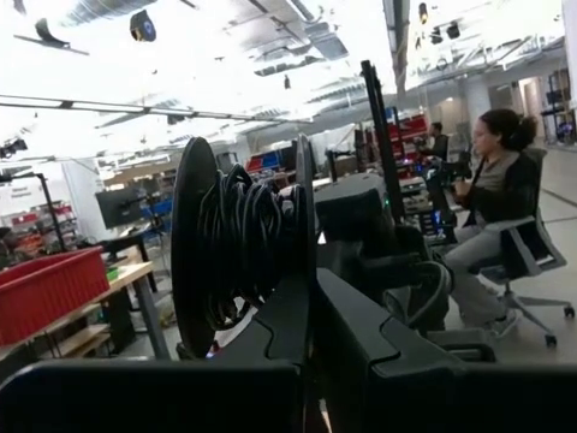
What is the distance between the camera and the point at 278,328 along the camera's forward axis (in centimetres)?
6.9

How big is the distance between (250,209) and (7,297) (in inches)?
58.61

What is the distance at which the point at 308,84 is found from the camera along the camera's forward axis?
18.357ft

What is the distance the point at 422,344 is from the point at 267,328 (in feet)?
0.09

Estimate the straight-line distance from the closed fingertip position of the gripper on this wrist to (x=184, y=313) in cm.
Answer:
3.7

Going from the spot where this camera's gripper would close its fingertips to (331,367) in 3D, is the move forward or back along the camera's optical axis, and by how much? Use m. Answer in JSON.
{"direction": "back", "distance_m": 0.024}

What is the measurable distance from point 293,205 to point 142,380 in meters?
0.09

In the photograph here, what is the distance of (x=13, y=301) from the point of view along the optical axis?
1.27 metres

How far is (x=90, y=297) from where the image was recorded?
5.315 feet

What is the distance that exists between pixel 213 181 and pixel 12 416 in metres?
0.10

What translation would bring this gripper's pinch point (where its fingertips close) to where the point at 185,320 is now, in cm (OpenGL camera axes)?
(-3.6, -1.0, -0.1)

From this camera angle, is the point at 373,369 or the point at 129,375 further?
the point at 373,369

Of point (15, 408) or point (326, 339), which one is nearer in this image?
point (15, 408)

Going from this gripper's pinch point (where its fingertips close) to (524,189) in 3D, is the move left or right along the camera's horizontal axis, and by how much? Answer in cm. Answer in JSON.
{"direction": "right", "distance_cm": 136.7}

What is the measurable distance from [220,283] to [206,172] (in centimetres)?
3.6

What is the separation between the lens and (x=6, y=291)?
1.25 meters

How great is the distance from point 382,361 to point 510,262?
8.754 ft

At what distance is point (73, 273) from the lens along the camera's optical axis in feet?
5.05

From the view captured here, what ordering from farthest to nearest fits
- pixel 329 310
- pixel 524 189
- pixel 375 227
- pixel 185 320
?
pixel 524 189 → pixel 375 227 → pixel 185 320 → pixel 329 310

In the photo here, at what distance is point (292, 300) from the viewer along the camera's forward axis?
0.08 meters

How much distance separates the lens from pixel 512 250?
2.33m

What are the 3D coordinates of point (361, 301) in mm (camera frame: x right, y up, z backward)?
(15, -18, -83)

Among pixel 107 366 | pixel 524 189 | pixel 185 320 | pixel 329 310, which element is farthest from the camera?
pixel 524 189

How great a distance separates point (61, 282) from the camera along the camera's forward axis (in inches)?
58.13

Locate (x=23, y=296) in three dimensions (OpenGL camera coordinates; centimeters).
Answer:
(-92.3, -27.9, -131.1)

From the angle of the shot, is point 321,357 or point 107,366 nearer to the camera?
point 107,366

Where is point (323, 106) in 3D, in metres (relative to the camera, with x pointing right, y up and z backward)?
(0.506, 1.584, -5.642)
